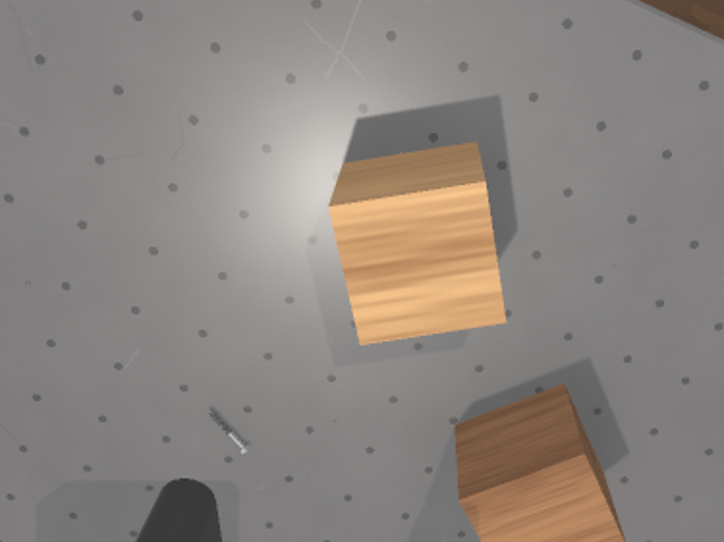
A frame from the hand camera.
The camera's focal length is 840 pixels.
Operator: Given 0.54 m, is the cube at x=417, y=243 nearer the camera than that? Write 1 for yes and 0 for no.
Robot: 1
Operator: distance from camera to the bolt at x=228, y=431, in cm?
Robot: About 41.1 cm.
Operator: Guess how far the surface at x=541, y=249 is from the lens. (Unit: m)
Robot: 0.367 m.
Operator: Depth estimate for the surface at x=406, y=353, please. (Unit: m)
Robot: The surface at x=406, y=353 sits about 0.392 m away.
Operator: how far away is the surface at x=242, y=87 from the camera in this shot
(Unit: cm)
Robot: I'd estimate 34.9 cm.
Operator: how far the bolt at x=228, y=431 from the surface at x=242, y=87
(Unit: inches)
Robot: Best guess: 6.5 in.
